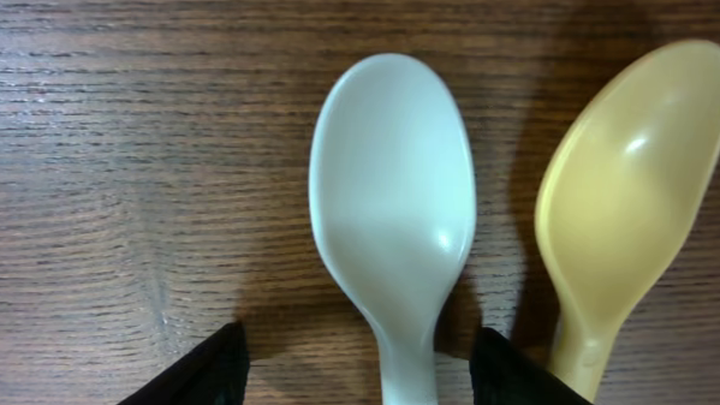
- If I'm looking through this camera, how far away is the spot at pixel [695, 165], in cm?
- The spot at pixel [695, 165] sits about 7.7 cm away.
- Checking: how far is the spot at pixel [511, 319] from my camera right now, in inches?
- Roughly 3.9 in from the viewpoint.
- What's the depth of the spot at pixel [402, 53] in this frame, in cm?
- About 7.8 cm from the camera.
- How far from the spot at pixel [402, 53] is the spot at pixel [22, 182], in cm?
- About 8.6 cm apart.
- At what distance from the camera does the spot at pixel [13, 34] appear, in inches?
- Around 2.9 in.
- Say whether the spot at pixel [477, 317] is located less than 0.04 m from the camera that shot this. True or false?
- false
